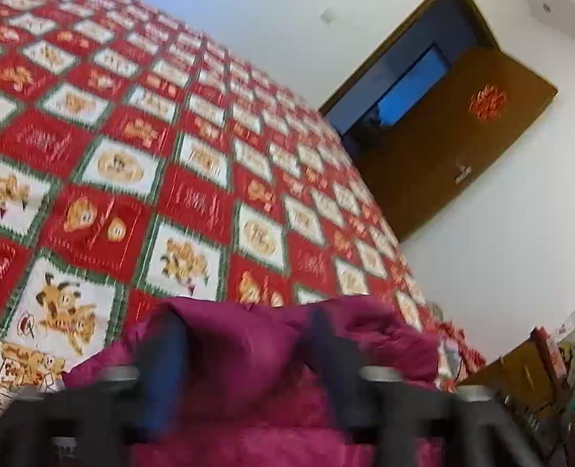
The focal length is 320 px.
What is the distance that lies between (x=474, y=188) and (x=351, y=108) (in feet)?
7.889

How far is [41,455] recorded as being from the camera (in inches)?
1.62

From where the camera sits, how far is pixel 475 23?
1947 mm

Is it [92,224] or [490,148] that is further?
[490,148]

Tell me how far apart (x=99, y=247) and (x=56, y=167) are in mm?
100

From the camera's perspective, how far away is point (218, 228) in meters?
0.363

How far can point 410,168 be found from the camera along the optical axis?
2522 millimetres

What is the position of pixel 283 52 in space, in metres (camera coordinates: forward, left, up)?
(1.925, -0.003, 1.209)

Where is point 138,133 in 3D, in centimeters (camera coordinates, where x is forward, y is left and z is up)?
(36.4, 18.6, 12.7)

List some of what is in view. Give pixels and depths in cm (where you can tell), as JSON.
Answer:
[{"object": "bed", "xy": [44, 118], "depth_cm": 26.8}, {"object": "jacket", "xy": [270, 459]}]

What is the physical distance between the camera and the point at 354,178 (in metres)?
0.967

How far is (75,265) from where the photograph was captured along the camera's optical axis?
210 mm

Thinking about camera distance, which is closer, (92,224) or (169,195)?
(92,224)

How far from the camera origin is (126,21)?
0.605 meters

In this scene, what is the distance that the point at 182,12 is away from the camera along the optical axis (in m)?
1.549

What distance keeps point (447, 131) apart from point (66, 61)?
2.600 metres

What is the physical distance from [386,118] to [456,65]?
1.728 meters

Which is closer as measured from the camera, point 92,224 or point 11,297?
point 11,297
